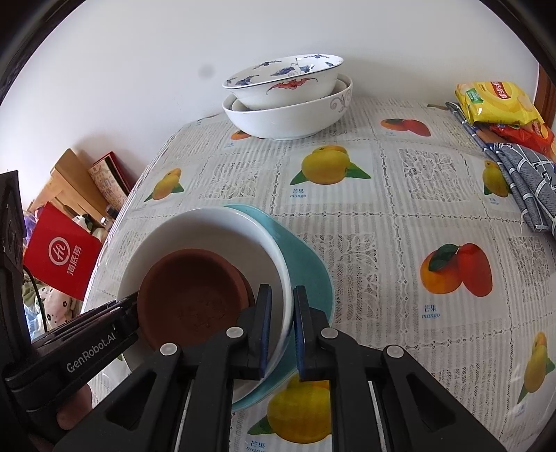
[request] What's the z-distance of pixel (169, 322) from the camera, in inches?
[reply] About 4.4 inches.
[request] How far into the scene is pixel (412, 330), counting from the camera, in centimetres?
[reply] About 12.9 centimetres.
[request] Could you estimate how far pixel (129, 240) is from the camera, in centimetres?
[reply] About 25.3 centimetres.
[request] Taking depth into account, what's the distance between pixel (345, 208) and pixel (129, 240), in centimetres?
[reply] About 28.8 centimetres.
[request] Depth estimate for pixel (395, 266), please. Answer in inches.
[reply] About 6.3 inches.
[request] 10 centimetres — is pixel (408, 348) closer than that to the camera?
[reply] Nope.
